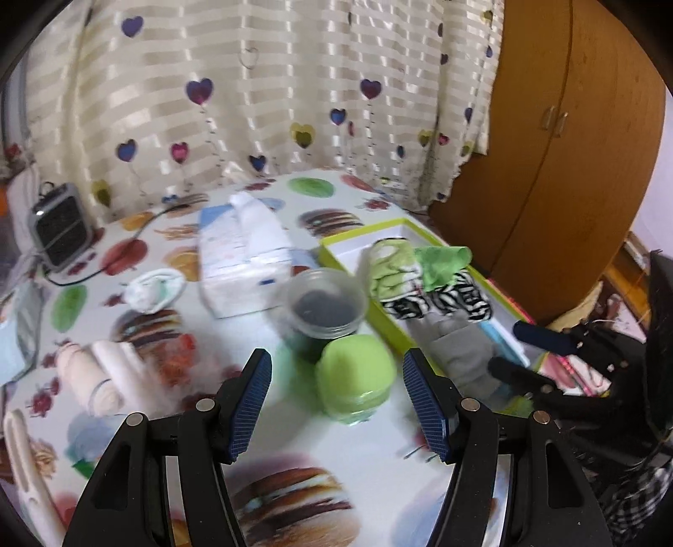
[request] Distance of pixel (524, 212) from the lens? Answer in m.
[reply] 0.742 m.
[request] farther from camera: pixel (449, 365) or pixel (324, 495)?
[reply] Pixel (449, 365).
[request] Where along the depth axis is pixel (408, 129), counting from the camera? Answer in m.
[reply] 0.725 m.
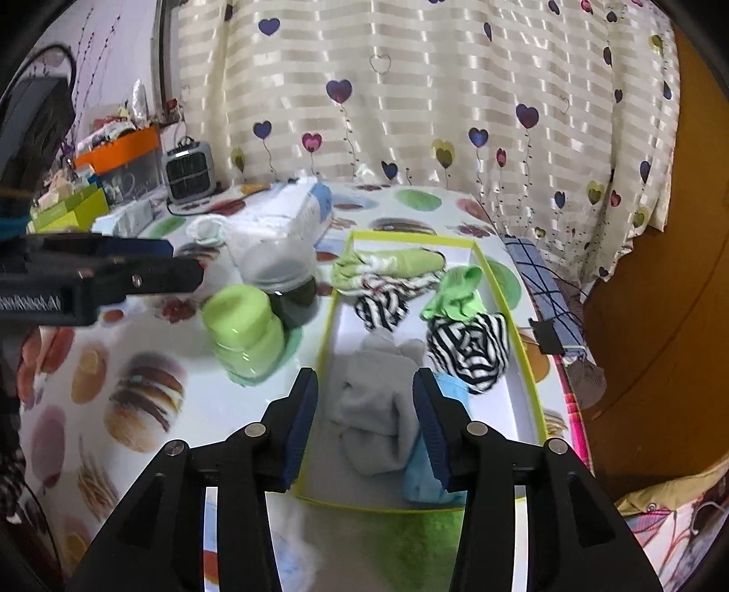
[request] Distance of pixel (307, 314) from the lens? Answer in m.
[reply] 0.253 m.
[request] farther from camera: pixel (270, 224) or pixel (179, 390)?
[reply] Pixel (270, 224).
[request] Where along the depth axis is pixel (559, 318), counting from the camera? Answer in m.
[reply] 0.521 m.
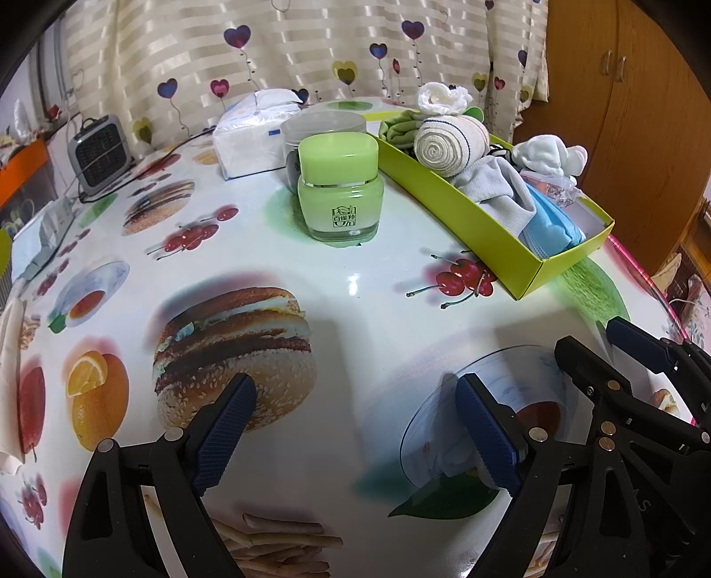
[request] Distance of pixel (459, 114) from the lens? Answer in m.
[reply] 0.160 m.
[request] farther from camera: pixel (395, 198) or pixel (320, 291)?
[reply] Pixel (395, 198).
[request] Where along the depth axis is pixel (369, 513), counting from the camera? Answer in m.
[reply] 0.083 m.
